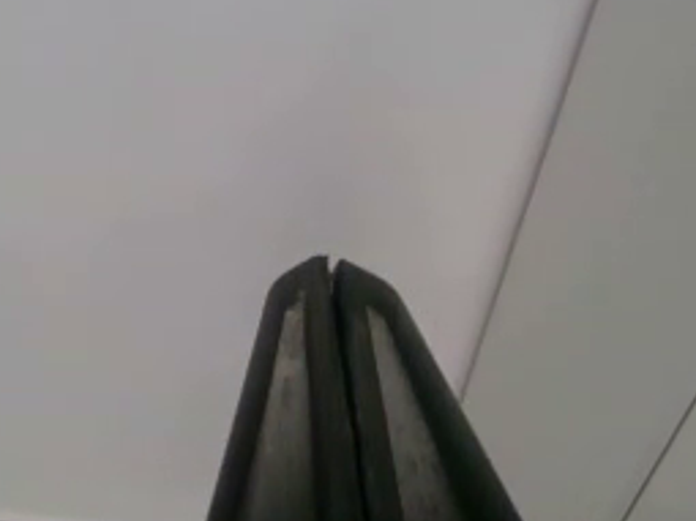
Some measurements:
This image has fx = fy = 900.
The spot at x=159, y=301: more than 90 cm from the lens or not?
nope
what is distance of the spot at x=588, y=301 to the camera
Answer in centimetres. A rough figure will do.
It's 51 cm away.
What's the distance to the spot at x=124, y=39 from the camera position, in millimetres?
The depth is 562 mm.
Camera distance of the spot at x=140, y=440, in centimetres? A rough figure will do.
It's 78 cm away.
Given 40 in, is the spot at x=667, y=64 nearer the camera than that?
yep
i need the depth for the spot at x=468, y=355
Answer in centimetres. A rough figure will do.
Approximately 72 cm.
